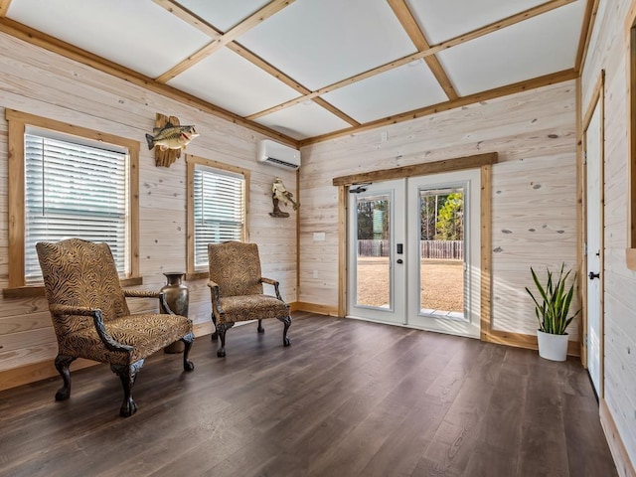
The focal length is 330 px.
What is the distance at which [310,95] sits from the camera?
364cm

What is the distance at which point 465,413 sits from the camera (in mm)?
2070

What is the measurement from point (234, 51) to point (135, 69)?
41.5 inches

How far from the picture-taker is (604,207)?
2.00m

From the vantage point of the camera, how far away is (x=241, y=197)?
4371mm

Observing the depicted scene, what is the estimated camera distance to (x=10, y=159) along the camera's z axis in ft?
8.06

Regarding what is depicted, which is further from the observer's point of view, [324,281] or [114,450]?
[324,281]

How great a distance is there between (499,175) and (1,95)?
14.6 feet

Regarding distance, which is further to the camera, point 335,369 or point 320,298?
point 320,298

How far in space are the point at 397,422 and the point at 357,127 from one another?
148 inches

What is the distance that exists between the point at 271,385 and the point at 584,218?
3064mm

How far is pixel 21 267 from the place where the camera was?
2.52 meters

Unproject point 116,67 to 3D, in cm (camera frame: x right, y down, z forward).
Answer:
(-185, -158, 303)

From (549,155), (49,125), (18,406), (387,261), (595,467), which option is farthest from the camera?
(387,261)

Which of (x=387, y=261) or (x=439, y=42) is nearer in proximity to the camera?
(x=439, y=42)

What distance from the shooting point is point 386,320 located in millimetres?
4363

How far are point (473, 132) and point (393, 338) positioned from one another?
2.49 meters

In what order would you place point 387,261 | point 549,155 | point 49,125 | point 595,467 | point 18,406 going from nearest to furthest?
point 595,467, point 18,406, point 49,125, point 549,155, point 387,261

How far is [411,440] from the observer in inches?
70.8

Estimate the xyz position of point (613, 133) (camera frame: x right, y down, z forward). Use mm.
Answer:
(1578, -560, 1758)

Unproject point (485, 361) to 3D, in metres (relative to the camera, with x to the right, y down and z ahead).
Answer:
(1.52, 1.12, 2.99)

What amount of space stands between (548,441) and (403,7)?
9.19ft

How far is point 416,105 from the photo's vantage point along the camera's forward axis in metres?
3.94
